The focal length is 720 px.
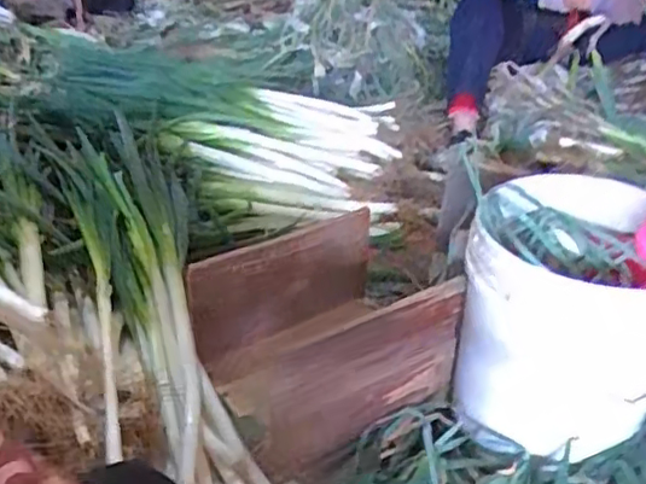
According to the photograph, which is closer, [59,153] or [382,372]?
[382,372]

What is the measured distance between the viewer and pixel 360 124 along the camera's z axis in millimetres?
1847

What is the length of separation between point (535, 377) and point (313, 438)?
12.23 inches

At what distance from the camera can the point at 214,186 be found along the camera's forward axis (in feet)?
5.169

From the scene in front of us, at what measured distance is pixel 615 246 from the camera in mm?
1055

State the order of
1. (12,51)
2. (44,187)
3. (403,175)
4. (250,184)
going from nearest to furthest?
(44,187), (250,184), (403,175), (12,51)

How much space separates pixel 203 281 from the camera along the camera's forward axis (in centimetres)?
110.6

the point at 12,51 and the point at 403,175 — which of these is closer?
the point at 403,175

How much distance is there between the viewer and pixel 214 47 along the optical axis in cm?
277.0

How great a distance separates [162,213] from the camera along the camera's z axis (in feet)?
3.836

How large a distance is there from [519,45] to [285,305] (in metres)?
1.280

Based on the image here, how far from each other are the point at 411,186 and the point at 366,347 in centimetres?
76.9

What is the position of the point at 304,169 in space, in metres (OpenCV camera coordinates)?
(-0.045, -0.177, 1.771)

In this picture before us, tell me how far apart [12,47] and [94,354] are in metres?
1.570

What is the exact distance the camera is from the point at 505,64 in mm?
2051

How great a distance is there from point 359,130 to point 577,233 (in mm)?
853

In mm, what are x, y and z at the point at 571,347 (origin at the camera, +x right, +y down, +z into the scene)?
(314, 133, 952)

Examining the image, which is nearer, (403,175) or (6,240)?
(6,240)

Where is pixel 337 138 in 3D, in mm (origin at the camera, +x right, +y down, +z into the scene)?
(34, -255, 1782)

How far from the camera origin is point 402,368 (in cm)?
108.4

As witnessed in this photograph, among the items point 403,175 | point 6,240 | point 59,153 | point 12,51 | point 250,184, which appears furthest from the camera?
point 12,51

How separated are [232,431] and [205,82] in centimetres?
96.9

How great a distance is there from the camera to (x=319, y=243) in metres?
1.172
